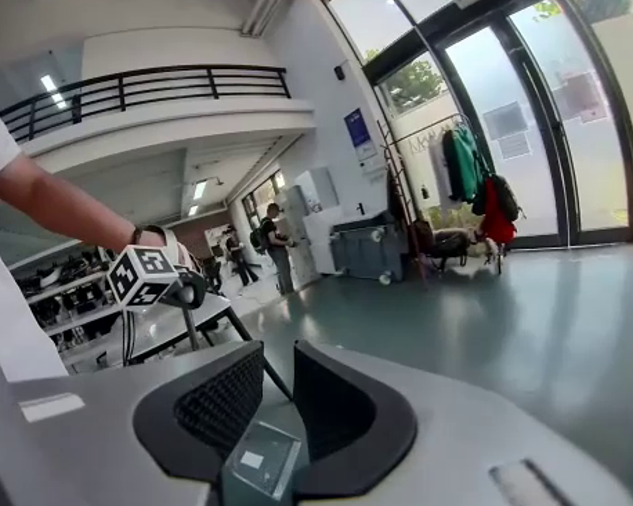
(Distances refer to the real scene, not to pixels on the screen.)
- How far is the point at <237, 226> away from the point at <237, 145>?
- It's about 2.49 m.
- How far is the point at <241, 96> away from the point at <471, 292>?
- It's about 3.66 m.
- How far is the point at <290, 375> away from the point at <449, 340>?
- It's about 1.09 m.
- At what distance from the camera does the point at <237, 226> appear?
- 5.28 m or so.
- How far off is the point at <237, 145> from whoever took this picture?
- It's roughly 3.21 m from the lens.
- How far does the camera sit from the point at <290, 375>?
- I'd say 1.37 m.
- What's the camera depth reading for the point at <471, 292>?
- It's about 1.64 m away.
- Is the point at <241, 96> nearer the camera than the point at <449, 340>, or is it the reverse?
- The point at <449, 340> is the nearer one.
